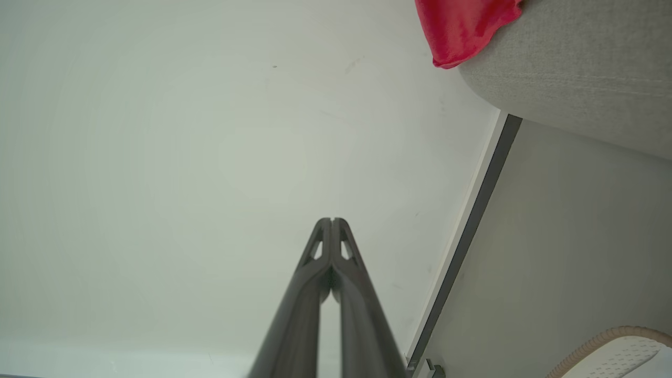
How much distance separates the camera from the spot at (64, 31)? Tell me briefly. Answer: 18.7 inches or so.
How much distance separates the camera from the spot at (452, 293)? Tell me briefly. Answer: 34.2 inches or so.
How much distance separates the camera from the spot at (234, 268)? Tell me briefly. Answer: 31.0 inches or so.
How much distance separates the camera from the spot at (181, 268)? Tell me briefly. Answer: 30.5 inches or so.
How much distance separates the camera from the spot at (100, 95)? Tell me briefly. Answer: 21.2 inches or so.
How much distance separates the camera from the spot at (234, 15)? Tell me briefly. Answer: 19.1 inches or so.
camera to the spot at (375, 45) distance pls
Tell me briefly. Answer: Looks like 20.6 inches.
Kindly provide the distance between the spot at (452, 293) and the spot at (181, 268). Tell me briefly. Answer: 34.5 inches or so.
